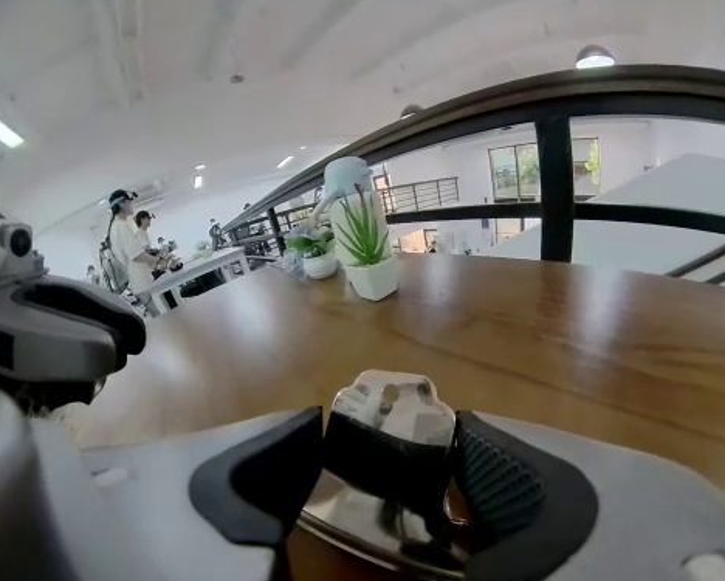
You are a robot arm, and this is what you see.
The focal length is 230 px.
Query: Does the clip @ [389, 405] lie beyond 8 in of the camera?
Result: No
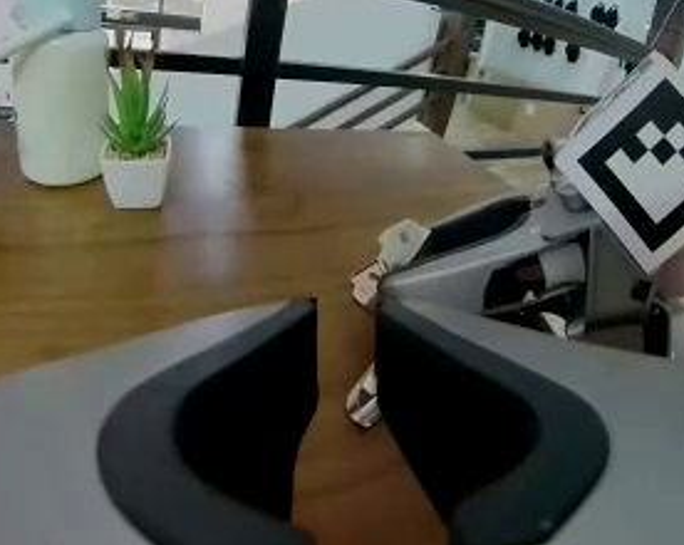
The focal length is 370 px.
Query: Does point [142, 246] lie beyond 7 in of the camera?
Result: Yes
